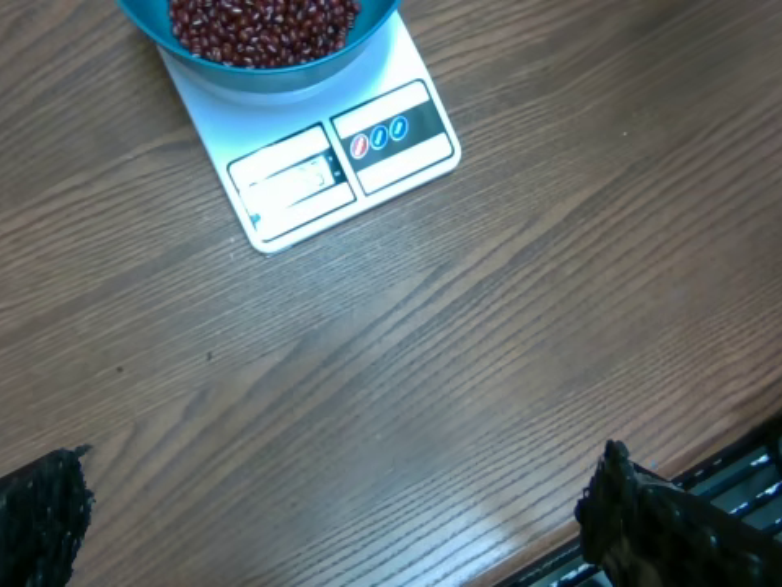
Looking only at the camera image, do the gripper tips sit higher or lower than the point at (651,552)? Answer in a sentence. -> The gripper tips are higher in the camera image.
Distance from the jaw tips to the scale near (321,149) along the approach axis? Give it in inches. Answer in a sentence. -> Projected onto the approach axis, the distance from the fingertips to the scale near (321,149) comes to 10.8 in.
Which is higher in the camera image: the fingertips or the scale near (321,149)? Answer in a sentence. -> The scale near (321,149) is higher in the camera image.
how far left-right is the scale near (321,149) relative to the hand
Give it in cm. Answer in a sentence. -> Centering the tool tip on the scale near (321,149) calls for a sideways translation of 1.6 cm to the left.
